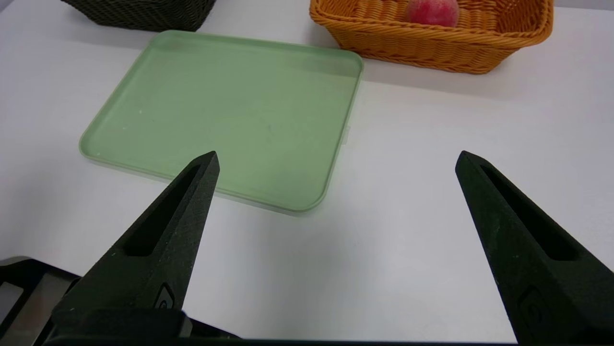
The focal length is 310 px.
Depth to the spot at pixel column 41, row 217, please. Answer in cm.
42.0 centimeters.

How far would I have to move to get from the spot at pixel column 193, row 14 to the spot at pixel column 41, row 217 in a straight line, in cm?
38.7 centimeters.

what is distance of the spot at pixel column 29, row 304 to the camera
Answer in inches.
18.5 inches.

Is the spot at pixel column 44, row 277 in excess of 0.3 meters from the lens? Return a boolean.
True

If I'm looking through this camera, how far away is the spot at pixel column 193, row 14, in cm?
52.9 centimeters.

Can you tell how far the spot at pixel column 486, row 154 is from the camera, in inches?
15.1 inches.

